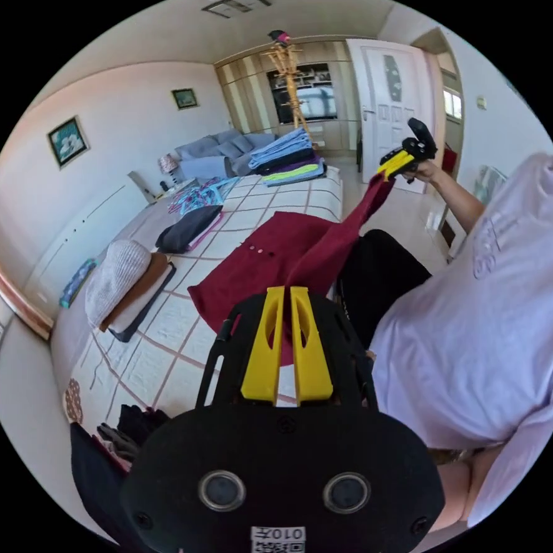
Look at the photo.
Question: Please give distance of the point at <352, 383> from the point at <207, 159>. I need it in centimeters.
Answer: 295.0 cm

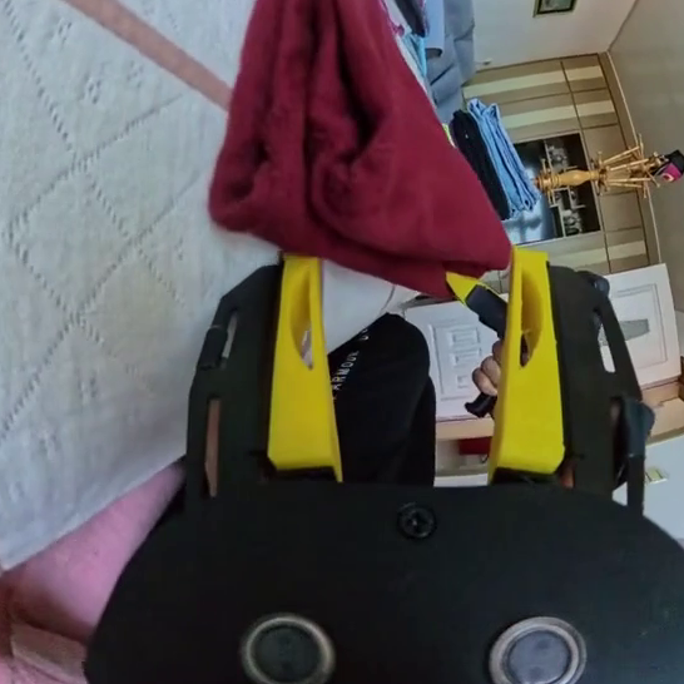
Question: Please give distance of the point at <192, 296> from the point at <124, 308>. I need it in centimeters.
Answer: 3.1 cm

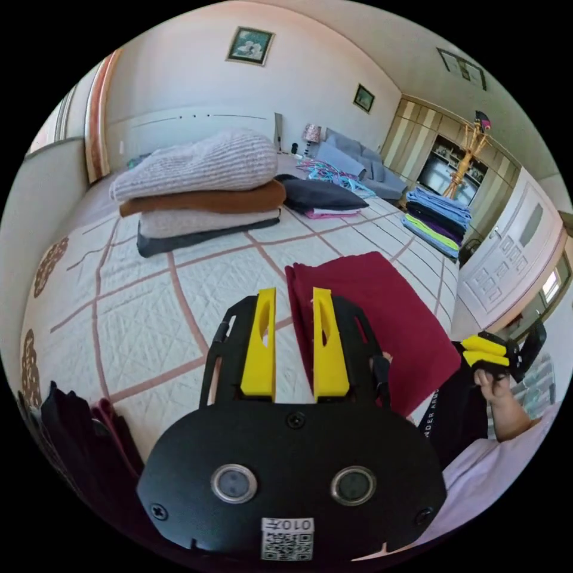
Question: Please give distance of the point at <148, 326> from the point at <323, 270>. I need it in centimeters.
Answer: 38.8 cm

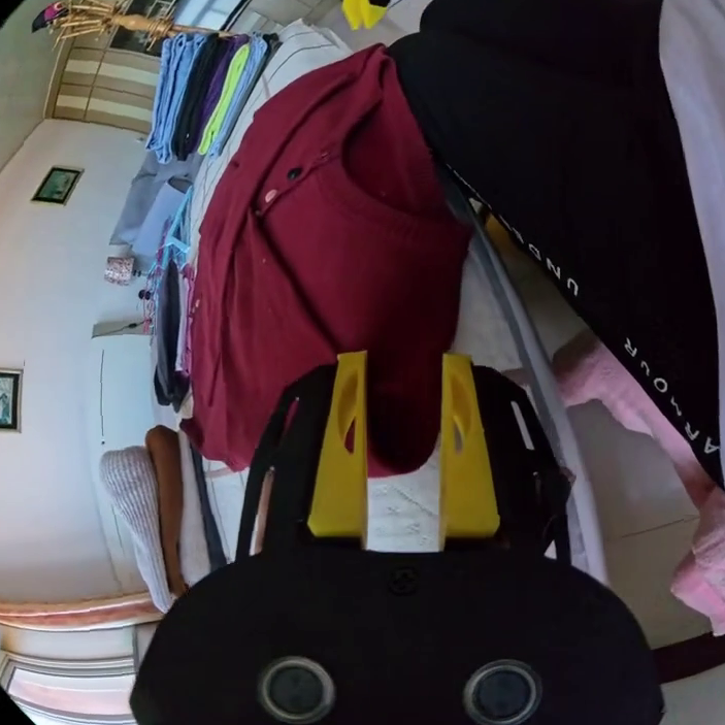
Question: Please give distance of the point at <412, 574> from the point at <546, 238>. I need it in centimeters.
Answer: 23.0 cm

